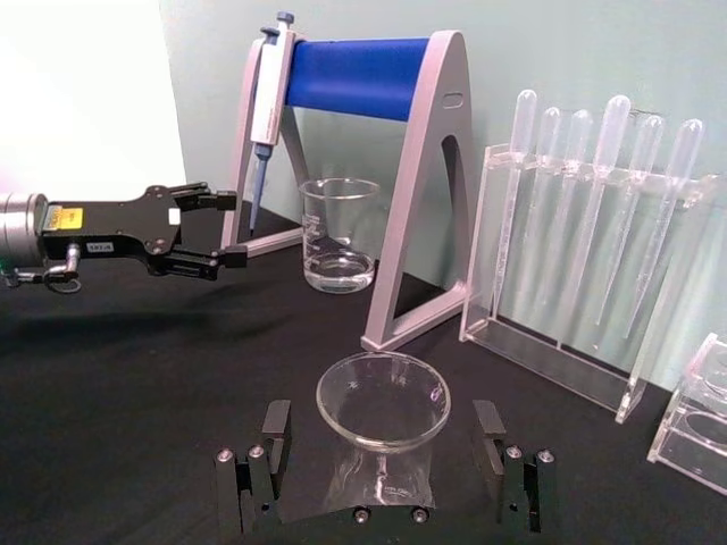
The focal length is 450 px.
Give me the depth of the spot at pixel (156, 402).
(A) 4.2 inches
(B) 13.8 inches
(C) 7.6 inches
B

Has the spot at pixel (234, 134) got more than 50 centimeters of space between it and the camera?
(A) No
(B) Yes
B

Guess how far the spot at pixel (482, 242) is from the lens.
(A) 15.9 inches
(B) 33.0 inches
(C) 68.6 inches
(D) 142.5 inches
A

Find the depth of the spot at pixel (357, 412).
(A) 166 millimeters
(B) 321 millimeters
A

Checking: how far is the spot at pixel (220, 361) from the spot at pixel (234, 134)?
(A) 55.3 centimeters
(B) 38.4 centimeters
A

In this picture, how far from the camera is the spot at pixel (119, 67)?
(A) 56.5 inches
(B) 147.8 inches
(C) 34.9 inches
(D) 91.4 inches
C

